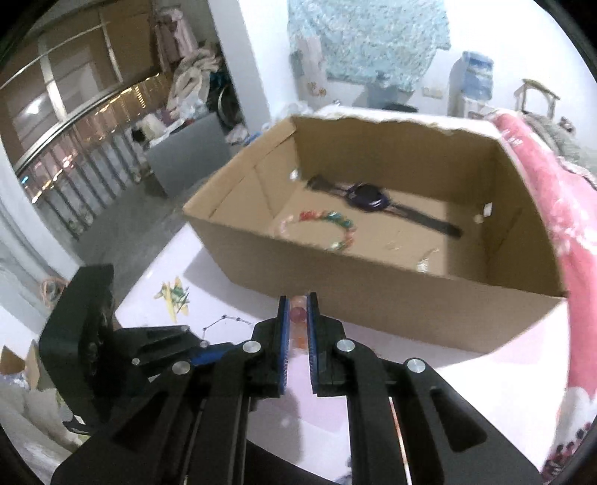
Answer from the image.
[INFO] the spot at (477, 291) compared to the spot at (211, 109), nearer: The spot at (477, 291)
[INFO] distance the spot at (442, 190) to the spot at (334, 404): 11 inches
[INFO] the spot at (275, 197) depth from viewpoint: 12 inches
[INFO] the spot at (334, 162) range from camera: 12 inches
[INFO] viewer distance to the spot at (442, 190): 10 inches
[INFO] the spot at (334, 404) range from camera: 6 inches
